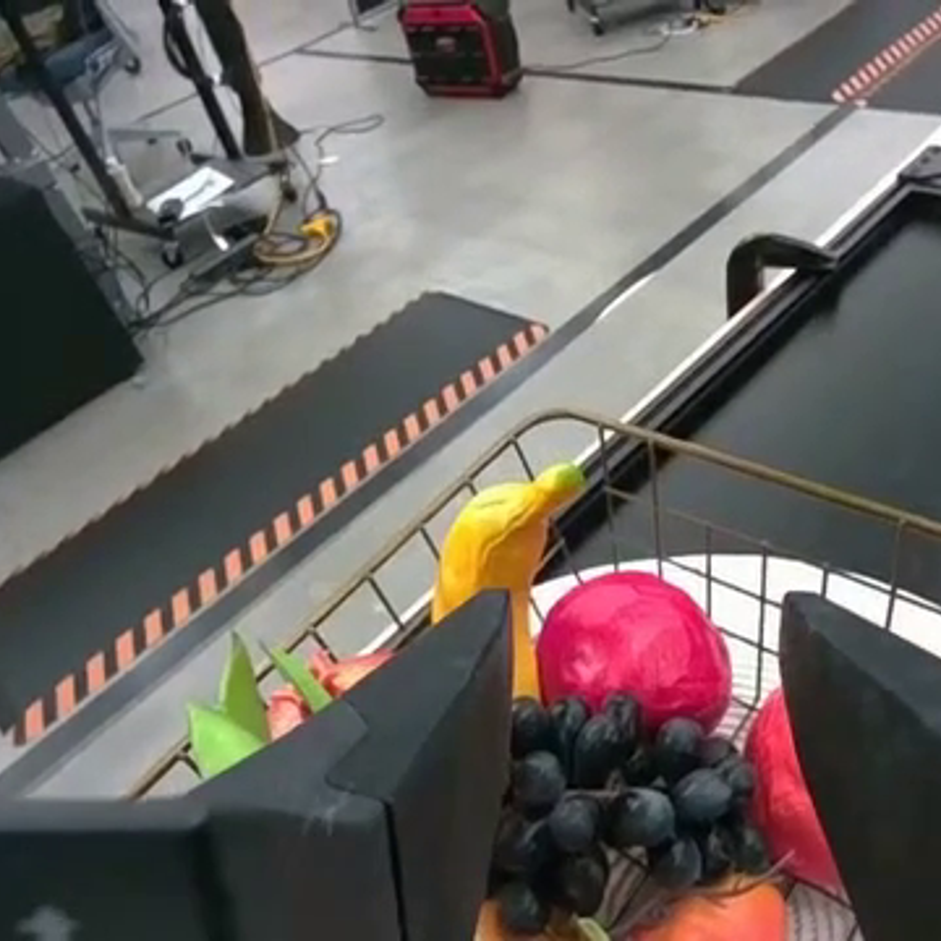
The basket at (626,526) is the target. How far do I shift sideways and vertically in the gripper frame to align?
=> right 1.9cm / down 13.5cm
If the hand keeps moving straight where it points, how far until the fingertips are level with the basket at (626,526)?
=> approximately 34.8cm
